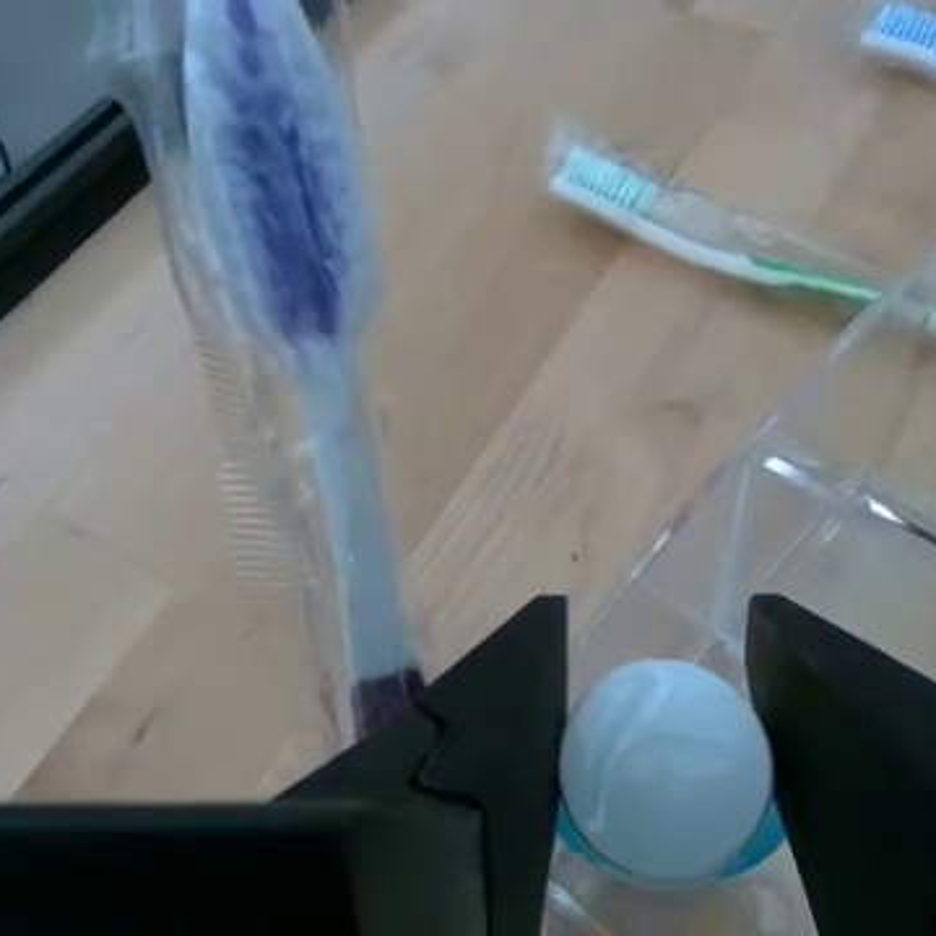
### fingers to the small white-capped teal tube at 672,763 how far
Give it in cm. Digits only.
3.0

